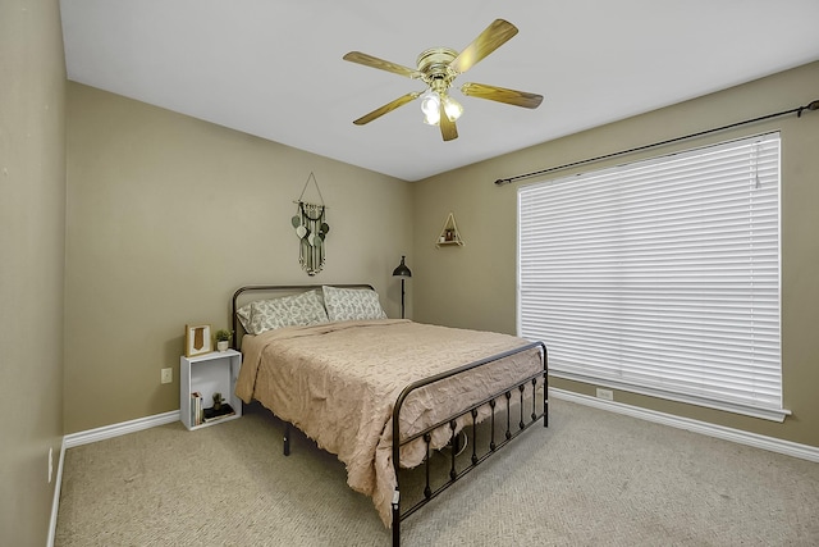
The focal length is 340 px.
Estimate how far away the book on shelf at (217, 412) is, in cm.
288.1
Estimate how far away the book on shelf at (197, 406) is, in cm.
269.9
